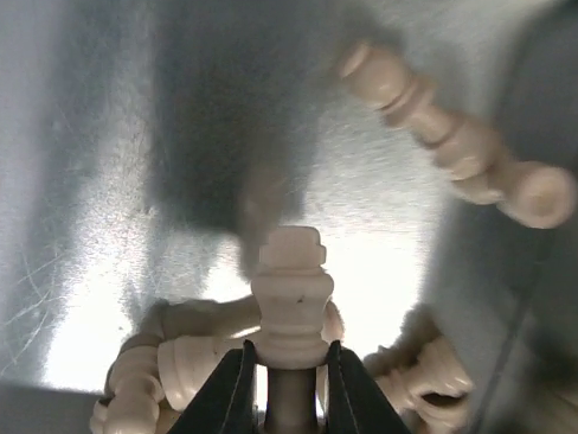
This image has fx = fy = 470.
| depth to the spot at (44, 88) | 4.3 inches. |
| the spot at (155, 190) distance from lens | 4.7 inches. |
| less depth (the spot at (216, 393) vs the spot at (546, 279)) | The spot at (216, 393). |
